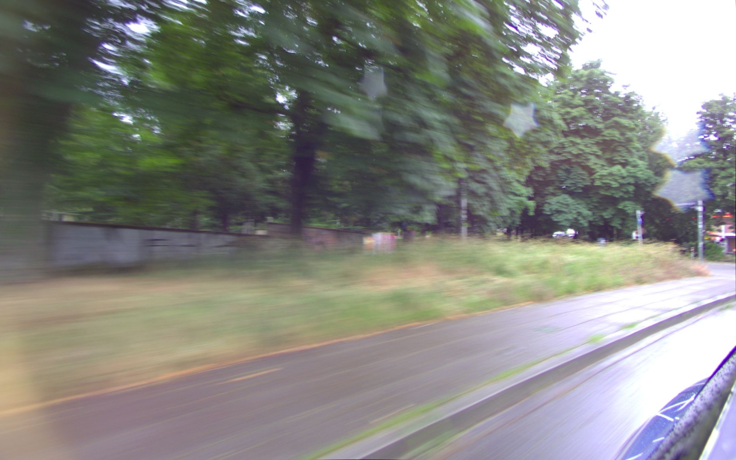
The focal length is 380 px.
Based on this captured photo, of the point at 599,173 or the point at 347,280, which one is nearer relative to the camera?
the point at 347,280

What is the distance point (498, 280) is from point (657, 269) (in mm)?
7094

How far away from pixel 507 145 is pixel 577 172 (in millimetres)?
15242

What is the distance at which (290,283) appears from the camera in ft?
20.3

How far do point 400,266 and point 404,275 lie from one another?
59.3 inches

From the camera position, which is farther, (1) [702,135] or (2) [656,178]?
(2) [656,178]

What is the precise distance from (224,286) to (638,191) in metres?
39.8

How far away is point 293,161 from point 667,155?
38491 millimetres

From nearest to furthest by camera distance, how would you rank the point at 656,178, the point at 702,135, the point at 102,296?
the point at 102,296, the point at 702,135, the point at 656,178

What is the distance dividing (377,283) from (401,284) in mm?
503

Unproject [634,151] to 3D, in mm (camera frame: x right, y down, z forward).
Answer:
(24314, -6366, 34083)

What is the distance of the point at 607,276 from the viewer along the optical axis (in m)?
9.93

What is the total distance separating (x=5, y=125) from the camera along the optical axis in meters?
5.68

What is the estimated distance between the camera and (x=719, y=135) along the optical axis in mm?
33433

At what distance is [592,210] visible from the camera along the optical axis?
3173cm

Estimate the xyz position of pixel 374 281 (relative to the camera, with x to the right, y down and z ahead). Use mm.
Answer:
(219, 1021, 7220)

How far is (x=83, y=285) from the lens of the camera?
4.85 m

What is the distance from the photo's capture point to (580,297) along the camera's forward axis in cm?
802

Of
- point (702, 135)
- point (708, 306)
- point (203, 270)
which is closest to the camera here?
point (203, 270)

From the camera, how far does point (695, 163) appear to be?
29.4 meters

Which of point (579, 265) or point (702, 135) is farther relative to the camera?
point (702, 135)

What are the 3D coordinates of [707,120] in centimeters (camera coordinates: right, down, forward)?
(2701, -792, 2986)

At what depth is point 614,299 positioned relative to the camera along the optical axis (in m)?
7.84
